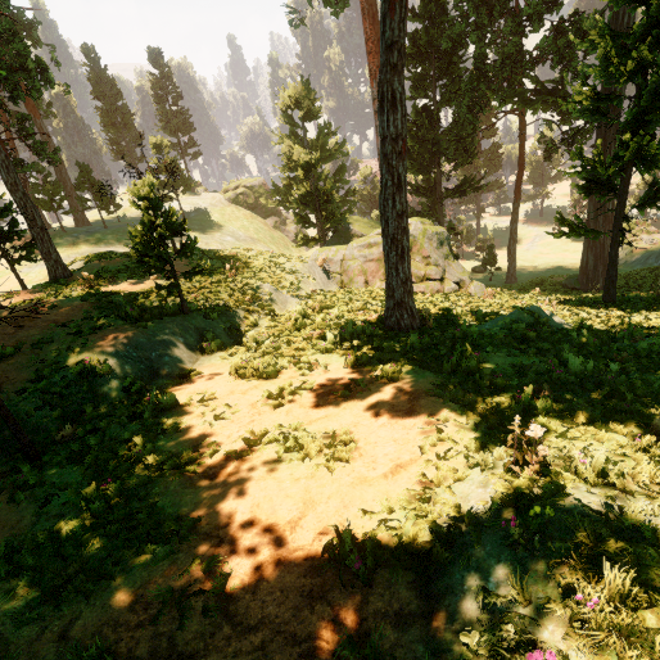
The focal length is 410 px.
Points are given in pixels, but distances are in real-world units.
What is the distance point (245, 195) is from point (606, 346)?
171 feet

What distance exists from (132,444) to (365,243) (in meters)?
17.9

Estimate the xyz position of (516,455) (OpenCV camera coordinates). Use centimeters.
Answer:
(221, 148, 463)

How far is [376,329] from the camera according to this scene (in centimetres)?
1124

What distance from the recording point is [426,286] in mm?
20179

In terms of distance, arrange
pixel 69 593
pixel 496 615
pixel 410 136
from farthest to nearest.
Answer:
pixel 410 136, pixel 69 593, pixel 496 615

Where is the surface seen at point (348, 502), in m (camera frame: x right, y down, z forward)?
(0.26, 2.29, 5.33)

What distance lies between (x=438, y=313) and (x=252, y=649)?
11.7m

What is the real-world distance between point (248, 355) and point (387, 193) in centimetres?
547

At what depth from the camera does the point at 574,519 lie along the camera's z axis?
11.7 feet

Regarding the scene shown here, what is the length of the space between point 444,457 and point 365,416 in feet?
6.18

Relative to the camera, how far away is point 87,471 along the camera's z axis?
6787mm

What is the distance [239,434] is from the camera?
7364 millimetres

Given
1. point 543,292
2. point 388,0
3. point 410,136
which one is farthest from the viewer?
point 410,136

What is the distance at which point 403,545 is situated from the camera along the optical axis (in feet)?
14.9

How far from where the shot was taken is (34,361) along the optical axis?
9.63 meters

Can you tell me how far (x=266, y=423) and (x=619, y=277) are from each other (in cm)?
3287

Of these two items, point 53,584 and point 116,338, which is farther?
point 116,338

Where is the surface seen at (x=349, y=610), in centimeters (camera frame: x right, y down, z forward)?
(20, 277, 392)

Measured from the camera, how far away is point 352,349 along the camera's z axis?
10393 millimetres

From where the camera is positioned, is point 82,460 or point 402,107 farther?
point 402,107

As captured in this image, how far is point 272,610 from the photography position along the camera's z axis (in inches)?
161

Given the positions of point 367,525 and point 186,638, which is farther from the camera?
point 367,525
